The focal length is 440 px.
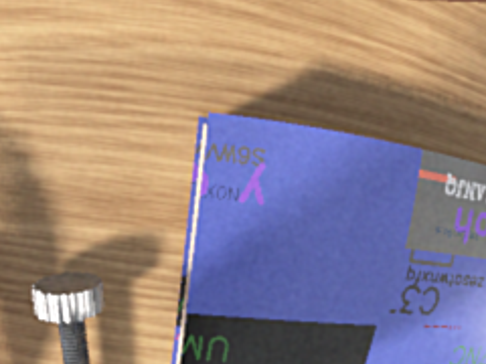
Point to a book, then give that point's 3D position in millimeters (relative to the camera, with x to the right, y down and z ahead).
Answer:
(371, 344), at (34, 40, 105)

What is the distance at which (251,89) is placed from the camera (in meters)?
0.120

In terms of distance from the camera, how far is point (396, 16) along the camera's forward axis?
4.91 inches

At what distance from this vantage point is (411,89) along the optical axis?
128 millimetres

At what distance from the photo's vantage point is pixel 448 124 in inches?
5.18

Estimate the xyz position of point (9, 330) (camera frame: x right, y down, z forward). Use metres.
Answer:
(-0.071, 0.044, 0.115)

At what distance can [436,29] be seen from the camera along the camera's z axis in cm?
12.7

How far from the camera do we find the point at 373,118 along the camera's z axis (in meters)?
0.127

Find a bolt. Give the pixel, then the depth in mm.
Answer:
(74,304), 100 mm

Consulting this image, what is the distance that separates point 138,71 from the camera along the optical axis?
0.374 ft

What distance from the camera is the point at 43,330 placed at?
117mm
